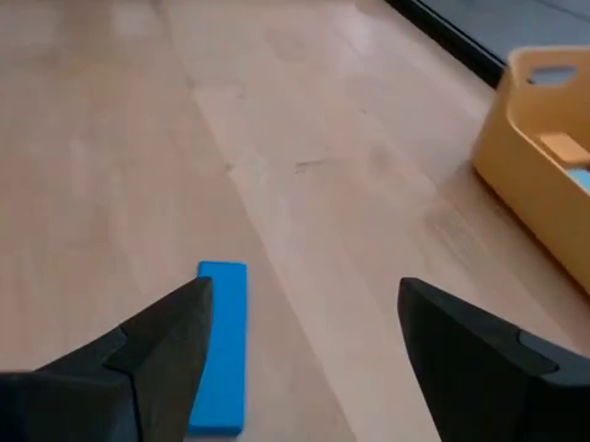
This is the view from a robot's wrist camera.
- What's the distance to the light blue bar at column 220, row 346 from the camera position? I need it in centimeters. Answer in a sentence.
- From the lens, the light blue bar at column 220, row 346 is about 17.0 centimetres away.
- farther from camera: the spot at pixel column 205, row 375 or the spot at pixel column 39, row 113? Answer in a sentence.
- Between the spot at pixel column 205, row 375 and the spot at pixel column 39, row 113, the greater distance from the camera belongs to the spot at pixel column 39, row 113.
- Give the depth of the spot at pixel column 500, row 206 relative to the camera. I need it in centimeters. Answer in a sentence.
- Judging by eye, the spot at pixel column 500, row 206 is 29.3 centimetres from the camera.
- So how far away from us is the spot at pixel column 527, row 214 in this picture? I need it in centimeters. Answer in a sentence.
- Judging by eye, the spot at pixel column 527, row 214 is 27.2 centimetres from the camera.
